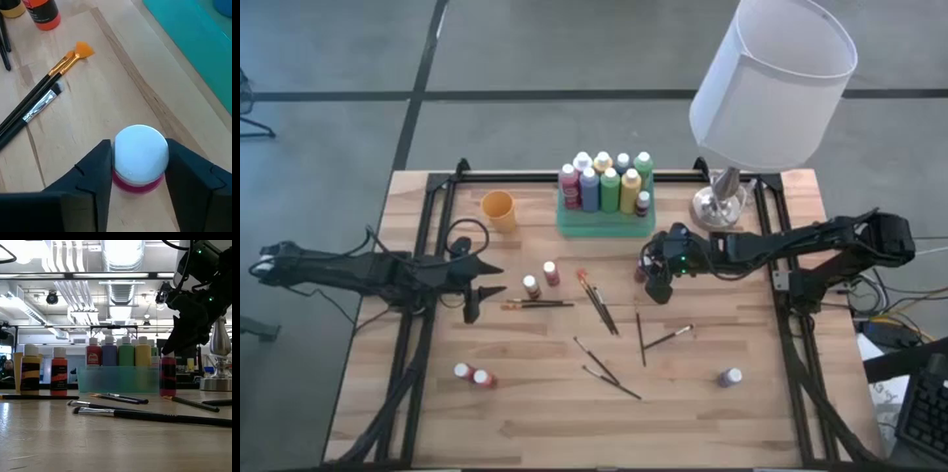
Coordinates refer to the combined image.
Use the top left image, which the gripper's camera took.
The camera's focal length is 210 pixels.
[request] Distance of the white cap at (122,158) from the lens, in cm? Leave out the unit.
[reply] 9.1
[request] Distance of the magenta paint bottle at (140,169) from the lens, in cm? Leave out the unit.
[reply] 9.0
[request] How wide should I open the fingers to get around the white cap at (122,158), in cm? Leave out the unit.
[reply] 2.4
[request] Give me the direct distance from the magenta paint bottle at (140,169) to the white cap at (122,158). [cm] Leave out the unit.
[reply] 0.9
